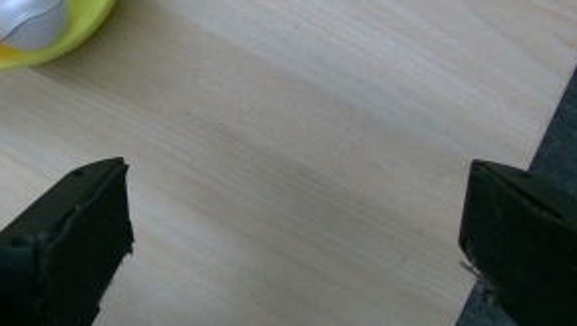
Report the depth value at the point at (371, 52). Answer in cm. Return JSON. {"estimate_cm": 17.4}
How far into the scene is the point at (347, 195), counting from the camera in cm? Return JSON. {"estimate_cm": 16.9}
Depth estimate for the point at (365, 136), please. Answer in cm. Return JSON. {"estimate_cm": 17.1}
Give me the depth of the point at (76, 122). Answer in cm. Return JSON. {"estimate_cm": 16.6}
